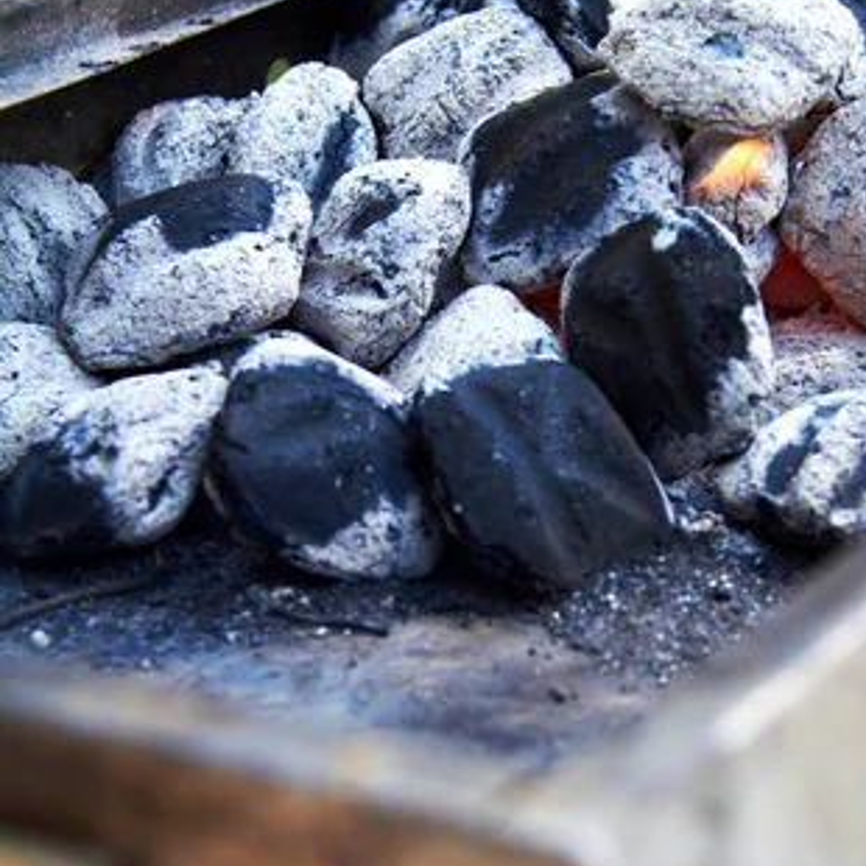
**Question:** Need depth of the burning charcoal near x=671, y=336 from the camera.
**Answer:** 771 millimetres

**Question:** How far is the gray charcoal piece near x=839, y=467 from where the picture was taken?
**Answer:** 750 millimetres

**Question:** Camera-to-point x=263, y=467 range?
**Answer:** 743 millimetres

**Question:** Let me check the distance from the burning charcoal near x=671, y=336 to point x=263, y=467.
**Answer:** 98 millimetres

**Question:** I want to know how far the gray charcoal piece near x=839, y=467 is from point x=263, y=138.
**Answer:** 191 millimetres

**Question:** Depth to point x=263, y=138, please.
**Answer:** 858 millimetres

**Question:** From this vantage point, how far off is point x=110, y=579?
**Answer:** 764 millimetres

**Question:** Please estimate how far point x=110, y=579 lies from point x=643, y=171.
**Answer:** 164 millimetres

